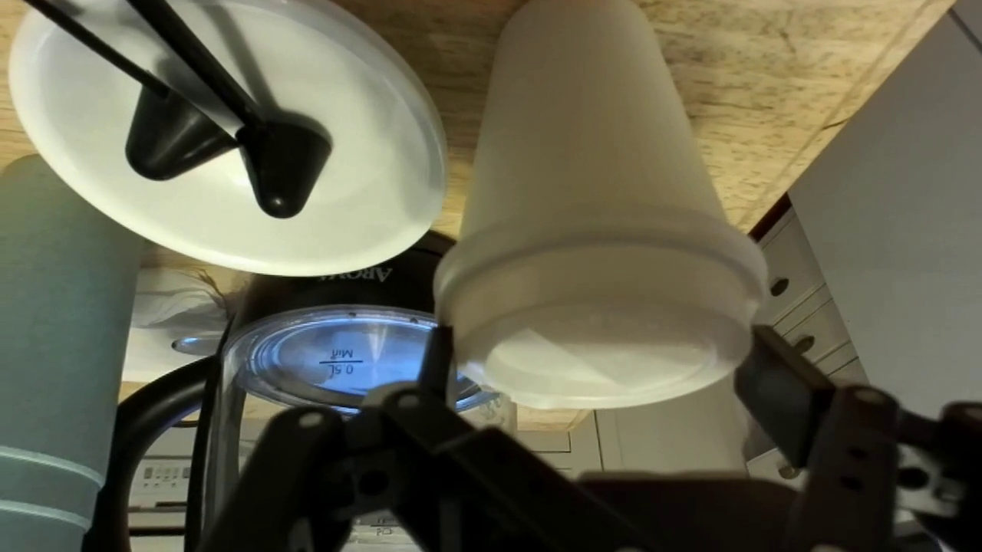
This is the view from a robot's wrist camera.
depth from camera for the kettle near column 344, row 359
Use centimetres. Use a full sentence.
The kettle near column 344, row 359 has a depth from the camera of 29.7 cm.

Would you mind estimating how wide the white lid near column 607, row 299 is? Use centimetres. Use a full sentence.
A grasp on the white lid near column 607, row 299 requires a jaw opening of about 7.8 cm.

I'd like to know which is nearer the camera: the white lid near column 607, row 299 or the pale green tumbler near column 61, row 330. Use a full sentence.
The white lid near column 607, row 299 and the pale green tumbler near column 61, row 330 differ in depth, and the closer of them is the white lid.

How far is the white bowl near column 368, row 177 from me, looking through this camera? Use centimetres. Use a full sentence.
The range from the camera to the white bowl near column 368, row 177 is 24.7 cm.

